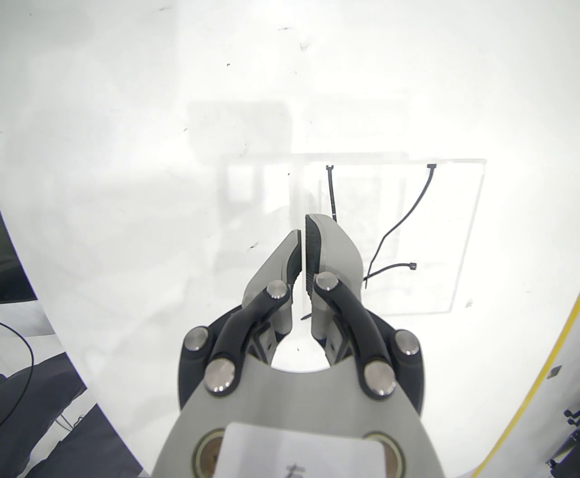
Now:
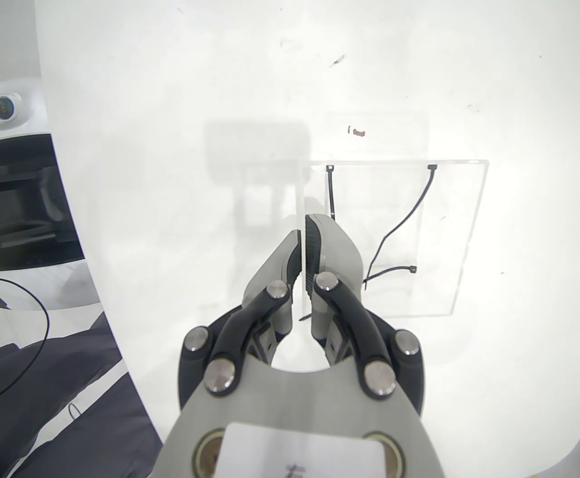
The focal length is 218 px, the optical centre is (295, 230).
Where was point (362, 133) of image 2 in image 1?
hidden
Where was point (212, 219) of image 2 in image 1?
[168, 341]
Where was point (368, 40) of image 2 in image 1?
[272, 231]
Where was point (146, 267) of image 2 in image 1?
[121, 369]
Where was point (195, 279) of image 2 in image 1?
[159, 376]
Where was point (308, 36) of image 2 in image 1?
[227, 230]
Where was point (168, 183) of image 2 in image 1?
[131, 320]
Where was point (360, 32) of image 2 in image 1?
[265, 226]
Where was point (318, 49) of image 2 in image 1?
[235, 238]
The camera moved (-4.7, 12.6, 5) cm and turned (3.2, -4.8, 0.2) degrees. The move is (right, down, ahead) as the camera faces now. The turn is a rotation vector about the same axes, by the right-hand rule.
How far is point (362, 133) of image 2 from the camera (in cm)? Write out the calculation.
Same point in image 1: hidden, so can't triangulate
Depth by eye ~ 14.1 cm
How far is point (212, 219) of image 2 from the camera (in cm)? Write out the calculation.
Same point in image 1: (168, 341)
Lens distortion: too large to triangulate
Depth by eye ~ 15.3 cm
